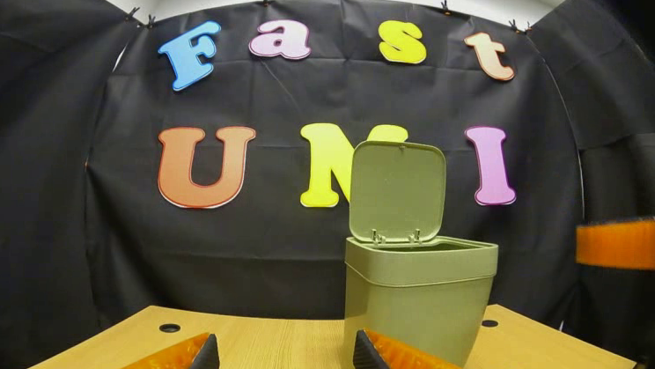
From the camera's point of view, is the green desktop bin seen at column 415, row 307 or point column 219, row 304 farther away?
point column 219, row 304
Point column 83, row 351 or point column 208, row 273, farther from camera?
point column 208, row 273
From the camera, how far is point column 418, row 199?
47.4 cm
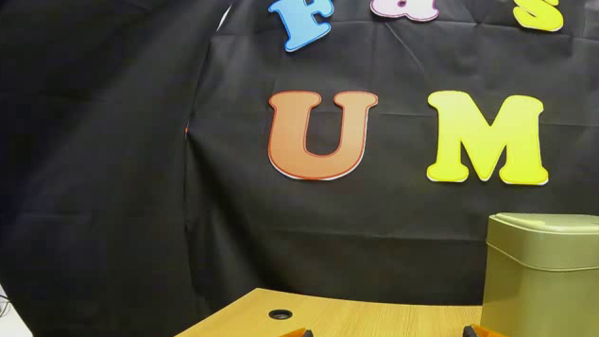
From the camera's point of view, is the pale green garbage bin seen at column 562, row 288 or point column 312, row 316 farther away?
point column 312, row 316
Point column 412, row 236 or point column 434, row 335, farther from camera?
point column 412, row 236
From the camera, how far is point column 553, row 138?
58.4 cm
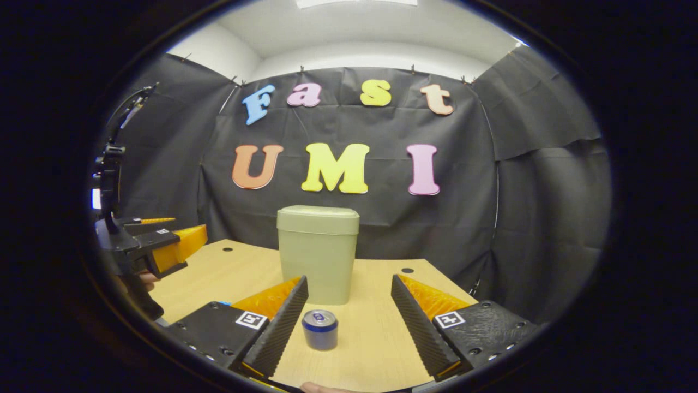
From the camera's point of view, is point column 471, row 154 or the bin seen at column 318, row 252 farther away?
point column 471, row 154
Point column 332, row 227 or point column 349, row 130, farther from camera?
point column 349, row 130
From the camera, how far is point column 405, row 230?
85.3 cm
